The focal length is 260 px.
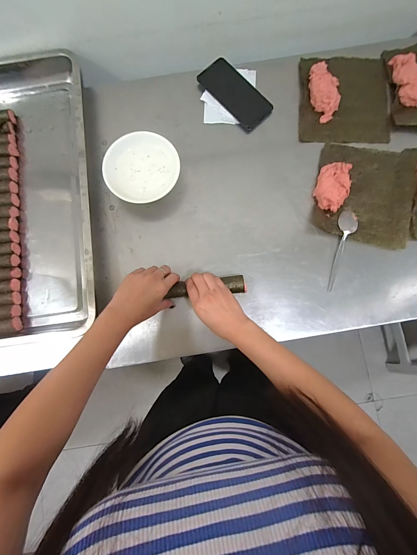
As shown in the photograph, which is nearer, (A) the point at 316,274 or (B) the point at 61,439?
(B) the point at 61,439

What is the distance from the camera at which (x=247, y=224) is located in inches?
20.56

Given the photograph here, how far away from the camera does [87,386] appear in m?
0.330

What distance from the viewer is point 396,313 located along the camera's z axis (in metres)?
0.494

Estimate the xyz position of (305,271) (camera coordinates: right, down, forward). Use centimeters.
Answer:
(18.9, -1.2, 50.9)

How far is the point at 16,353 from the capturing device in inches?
21.10

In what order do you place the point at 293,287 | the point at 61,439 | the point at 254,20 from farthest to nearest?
the point at 254,20, the point at 293,287, the point at 61,439

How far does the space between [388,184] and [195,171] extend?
1.292ft

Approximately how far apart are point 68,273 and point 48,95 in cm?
40.2

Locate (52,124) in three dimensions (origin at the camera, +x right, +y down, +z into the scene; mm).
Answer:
(-334, -329, 558)

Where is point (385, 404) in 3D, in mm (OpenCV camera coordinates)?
(811, 584, 1195)

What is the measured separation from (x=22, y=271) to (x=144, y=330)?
0.270 metres

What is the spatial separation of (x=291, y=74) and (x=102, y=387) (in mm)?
1324

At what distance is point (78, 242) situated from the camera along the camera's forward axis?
1.697ft

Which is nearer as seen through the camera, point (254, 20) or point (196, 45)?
point (196, 45)

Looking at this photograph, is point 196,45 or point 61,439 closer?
point 61,439

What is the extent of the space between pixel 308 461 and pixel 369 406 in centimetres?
132.7

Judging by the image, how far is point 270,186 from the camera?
0.534m

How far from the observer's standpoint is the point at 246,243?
0.514 meters

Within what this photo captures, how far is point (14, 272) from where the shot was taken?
49.5cm

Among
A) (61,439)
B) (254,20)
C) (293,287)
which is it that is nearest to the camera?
(61,439)

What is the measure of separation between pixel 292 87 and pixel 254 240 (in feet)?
1.182

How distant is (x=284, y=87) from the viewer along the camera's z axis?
57.1 cm
